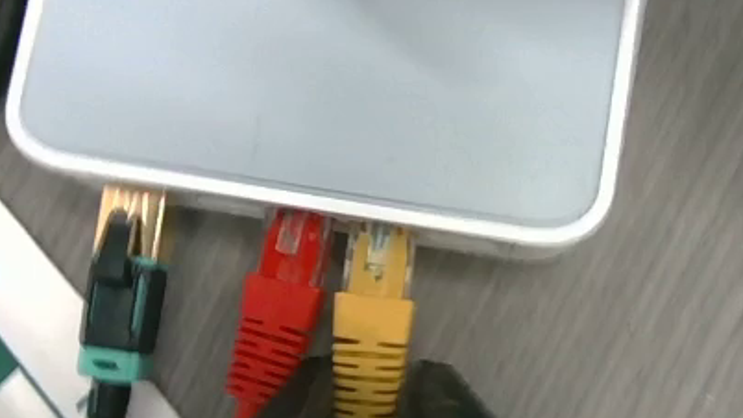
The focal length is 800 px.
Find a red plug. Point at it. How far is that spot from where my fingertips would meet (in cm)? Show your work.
Where the fingertips would meet: pixel (372, 380), depth ≈ 14.9 cm
Red plug: pixel (283, 296), depth ≈ 13.8 cm
Ahead = object depth - fingertip depth = 13.8 - 14.9 = -1.1 cm
Right of the fingertips ≈ -1.5 cm
Down from the fingertips ≈ -1.6 cm
Total distance = sqrt(ahead^2 + right^2 + down^2) = sqrt((-1.1)^2 + (-1.5)^2 + (-1.6)^2) = 2.5 cm
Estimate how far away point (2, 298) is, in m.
0.165
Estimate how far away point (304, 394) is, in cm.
12.2
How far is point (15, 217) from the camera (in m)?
0.167
